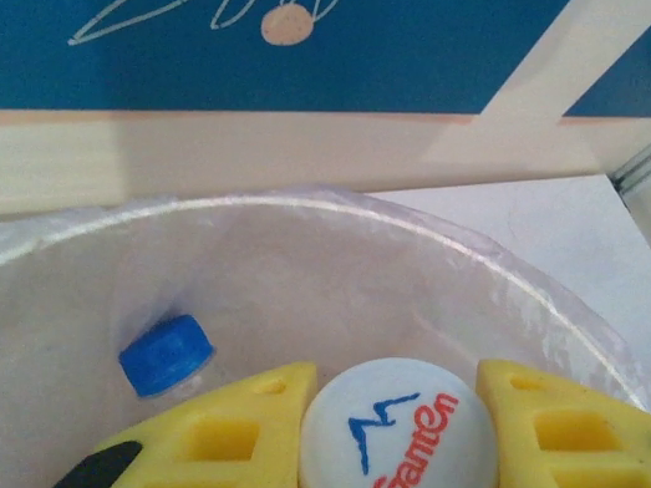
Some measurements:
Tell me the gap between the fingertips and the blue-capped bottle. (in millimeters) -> 124 millimetres
